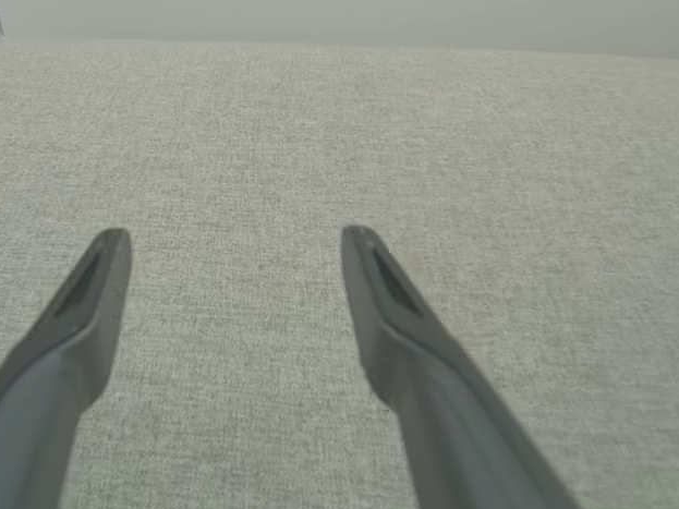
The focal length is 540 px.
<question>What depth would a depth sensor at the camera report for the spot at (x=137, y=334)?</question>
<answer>169 mm</answer>
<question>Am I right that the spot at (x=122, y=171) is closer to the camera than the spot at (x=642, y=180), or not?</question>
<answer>Yep</answer>
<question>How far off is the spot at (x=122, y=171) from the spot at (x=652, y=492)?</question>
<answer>210 mm</answer>
